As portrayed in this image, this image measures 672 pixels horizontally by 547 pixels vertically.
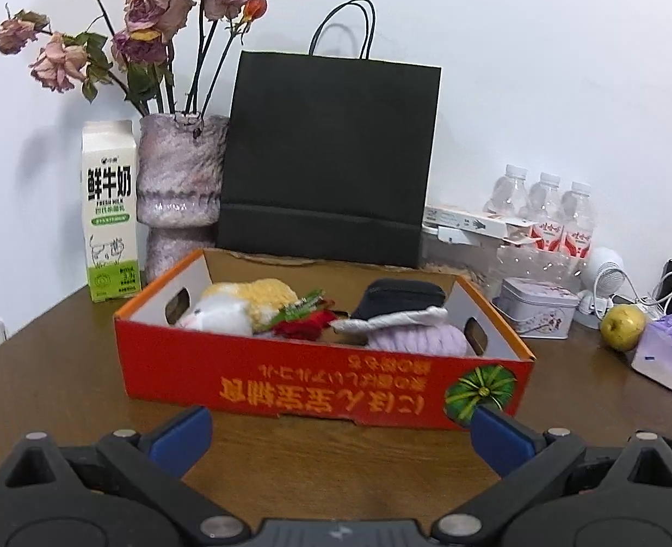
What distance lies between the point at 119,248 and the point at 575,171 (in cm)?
69.8

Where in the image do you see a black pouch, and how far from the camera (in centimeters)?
(398, 294), 34.9 centimeters

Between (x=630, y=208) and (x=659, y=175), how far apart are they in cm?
10.3

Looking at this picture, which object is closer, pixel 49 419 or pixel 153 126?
pixel 49 419

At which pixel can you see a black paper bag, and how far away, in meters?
(327,157), 0.480 meters

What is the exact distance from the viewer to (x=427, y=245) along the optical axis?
520 mm

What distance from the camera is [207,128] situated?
47.3 centimetres

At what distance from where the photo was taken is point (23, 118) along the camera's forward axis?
55.6 centimetres

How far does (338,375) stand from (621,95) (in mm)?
678

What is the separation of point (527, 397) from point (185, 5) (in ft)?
1.808

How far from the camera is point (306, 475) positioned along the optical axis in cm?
24.4

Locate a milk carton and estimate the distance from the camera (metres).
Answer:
[109, 212], 0.453 metres

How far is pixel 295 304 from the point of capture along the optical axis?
362 millimetres

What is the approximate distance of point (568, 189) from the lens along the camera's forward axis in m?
0.586

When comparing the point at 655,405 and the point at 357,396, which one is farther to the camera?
the point at 655,405

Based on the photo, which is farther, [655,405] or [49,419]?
[655,405]

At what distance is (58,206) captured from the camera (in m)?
0.606

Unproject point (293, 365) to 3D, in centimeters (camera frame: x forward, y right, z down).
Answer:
(28.0, -3.0, 6.4)

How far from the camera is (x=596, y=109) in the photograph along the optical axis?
21.44 inches

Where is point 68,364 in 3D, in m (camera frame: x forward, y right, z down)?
(0.325, -0.261, 0.082)
